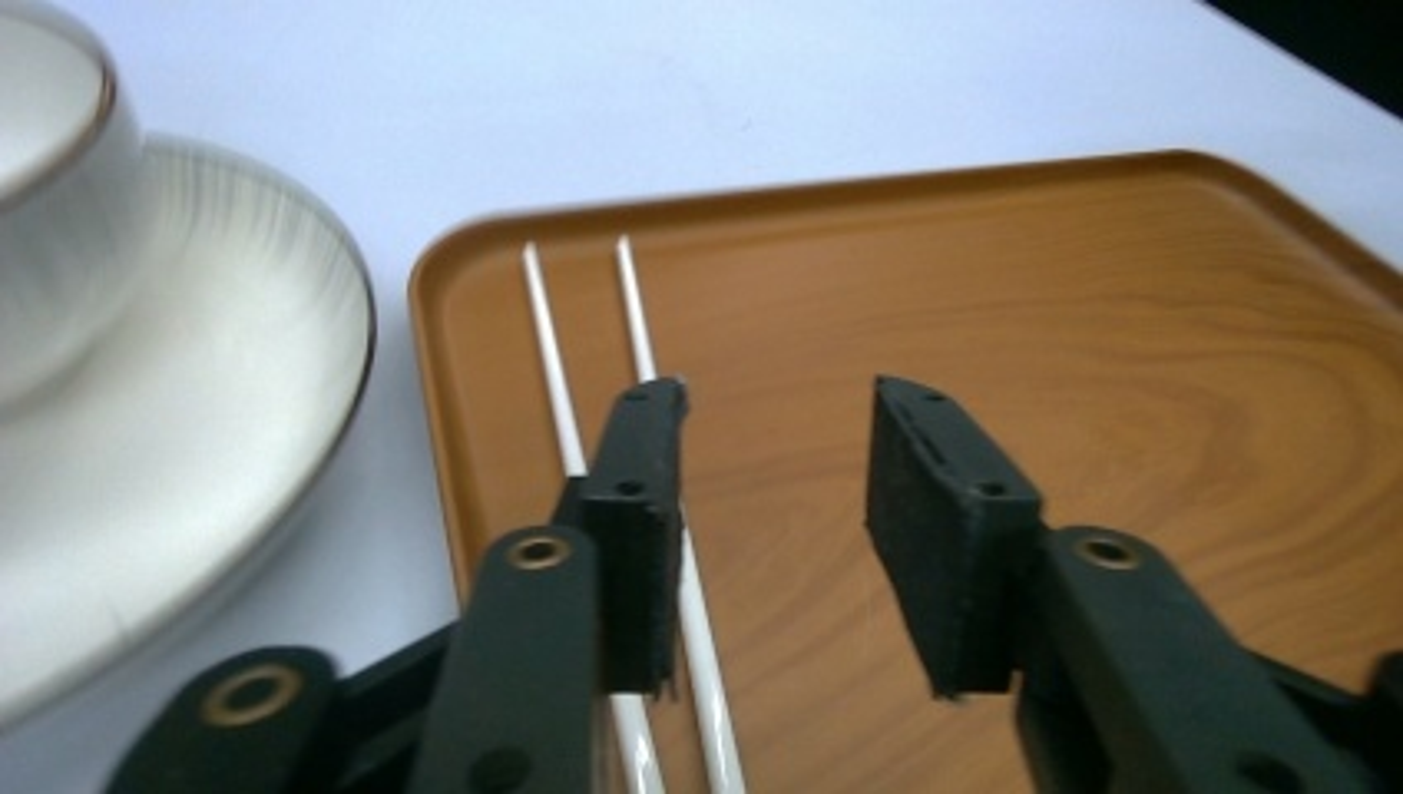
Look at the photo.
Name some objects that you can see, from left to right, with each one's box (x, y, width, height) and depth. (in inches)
white plate: [0, 139, 374, 586], 6.7 in
white bowl: [0, 3, 152, 404], 5.5 in
brown wooden tray: [410, 152, 993, 639], 10.1 in
white chopstick: [523, 245, 142, 549], 5.7 in
white chopstick: [615, 235, 130, 559], 5.9 in

